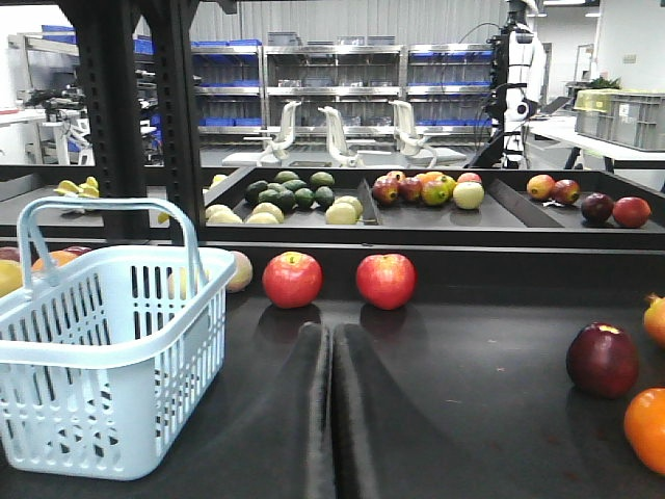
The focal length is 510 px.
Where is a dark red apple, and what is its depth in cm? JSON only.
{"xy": [601, 359], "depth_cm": 59.2}
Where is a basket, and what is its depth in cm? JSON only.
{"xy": [128, 332], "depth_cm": 70.7}
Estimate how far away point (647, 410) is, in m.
0.496
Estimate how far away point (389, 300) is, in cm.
83.2
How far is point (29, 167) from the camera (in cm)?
184.2
